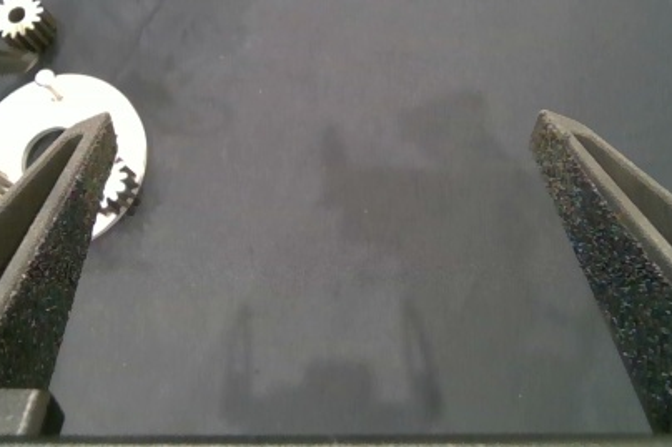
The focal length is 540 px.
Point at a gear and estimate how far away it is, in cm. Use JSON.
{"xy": [24, 22], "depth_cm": 42.8}
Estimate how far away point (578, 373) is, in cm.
32.8
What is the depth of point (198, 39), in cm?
43.4
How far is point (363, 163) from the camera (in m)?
0.386
